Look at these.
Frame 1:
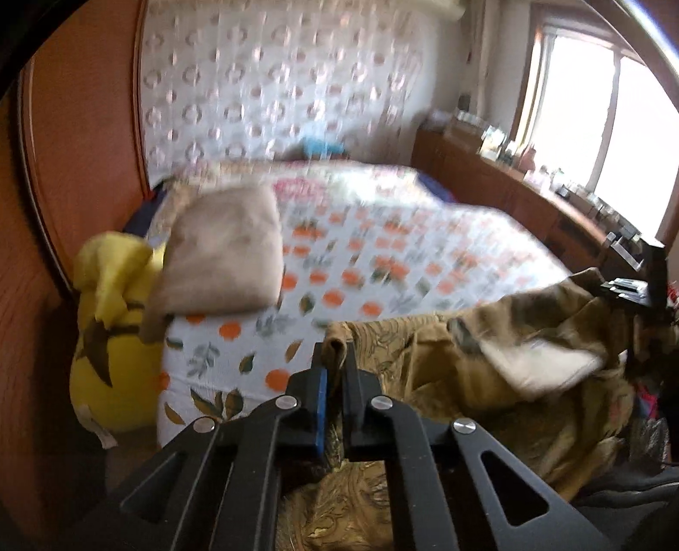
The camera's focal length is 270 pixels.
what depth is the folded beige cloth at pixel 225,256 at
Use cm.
25.2 centimeters
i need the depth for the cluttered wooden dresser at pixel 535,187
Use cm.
123.7 centimeters
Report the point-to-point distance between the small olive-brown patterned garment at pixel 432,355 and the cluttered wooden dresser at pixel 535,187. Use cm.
165.9 centimeters
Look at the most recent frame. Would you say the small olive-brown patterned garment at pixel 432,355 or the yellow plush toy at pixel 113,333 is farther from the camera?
the yellow plush toy
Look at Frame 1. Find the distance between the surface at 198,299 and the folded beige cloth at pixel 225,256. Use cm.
5.7 centimeters
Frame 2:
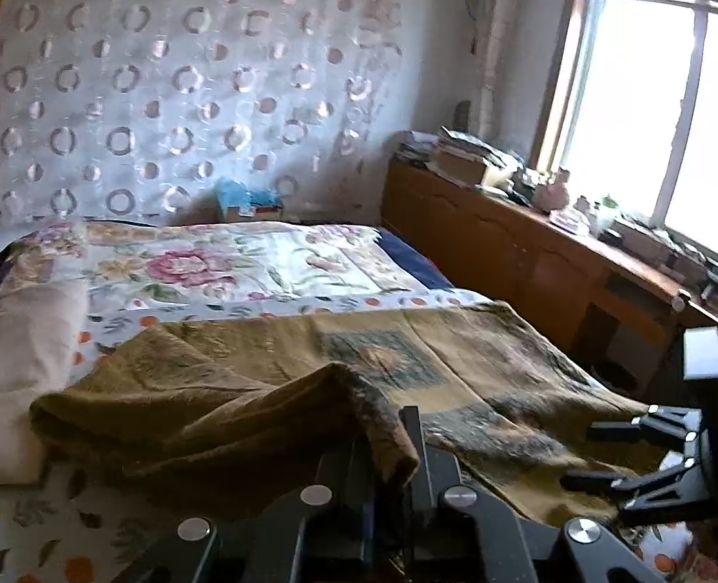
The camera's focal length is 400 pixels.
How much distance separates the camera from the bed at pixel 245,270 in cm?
115.1 centimeters
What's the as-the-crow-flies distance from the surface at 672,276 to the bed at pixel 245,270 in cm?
165.3 centimeters
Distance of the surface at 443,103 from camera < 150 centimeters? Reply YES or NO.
NO
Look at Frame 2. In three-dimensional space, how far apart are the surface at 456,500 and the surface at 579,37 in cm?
239.4 centimeters
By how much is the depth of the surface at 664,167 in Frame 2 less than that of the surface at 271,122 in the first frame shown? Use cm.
29.3 centimeters
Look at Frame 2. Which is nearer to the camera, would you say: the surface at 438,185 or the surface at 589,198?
the surface at 589,198
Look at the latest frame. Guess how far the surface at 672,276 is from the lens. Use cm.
131.1 centimeters
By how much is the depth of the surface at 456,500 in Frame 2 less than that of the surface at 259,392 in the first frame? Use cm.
10.5 centimeters
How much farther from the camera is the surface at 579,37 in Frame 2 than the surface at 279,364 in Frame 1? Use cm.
140.5 centimeters
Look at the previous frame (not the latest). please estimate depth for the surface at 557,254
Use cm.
117.7 centimeters
